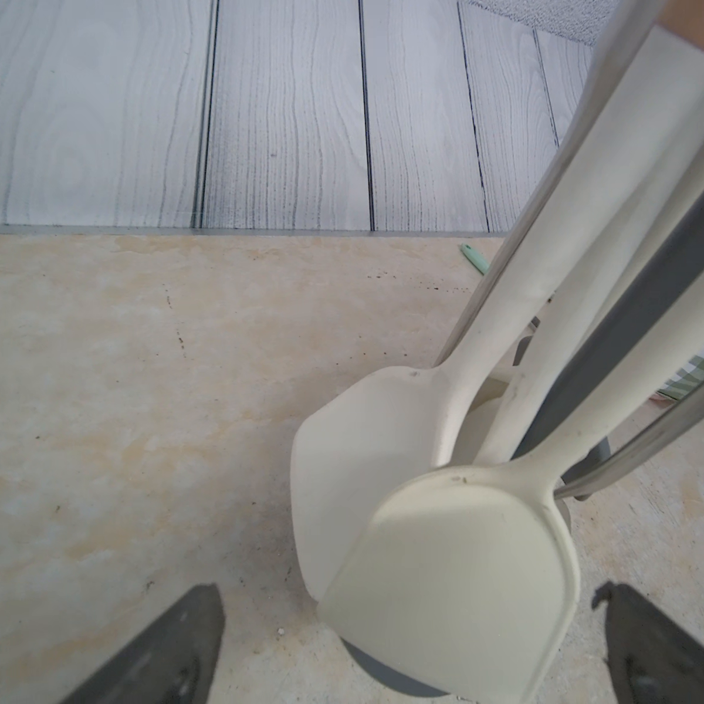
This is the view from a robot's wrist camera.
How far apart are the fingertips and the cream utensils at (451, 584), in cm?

6.6 cm

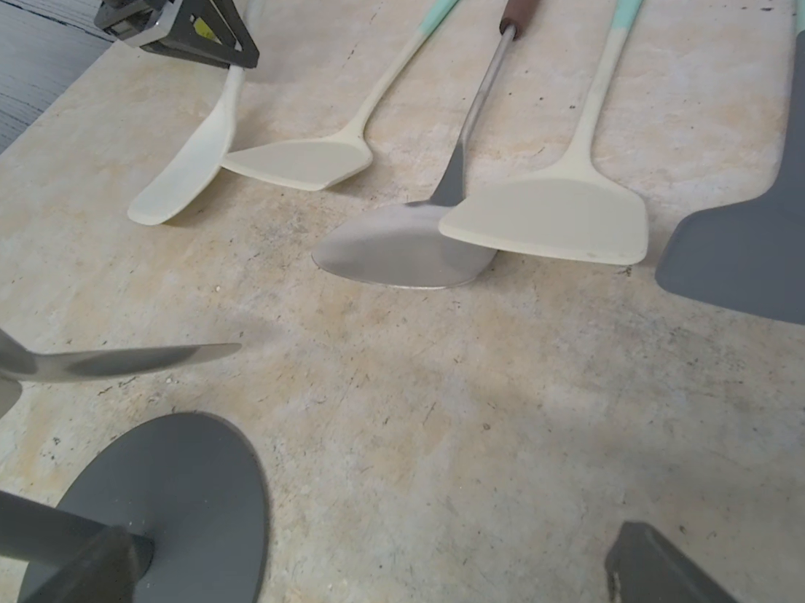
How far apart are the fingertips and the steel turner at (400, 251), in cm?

17.8 cm

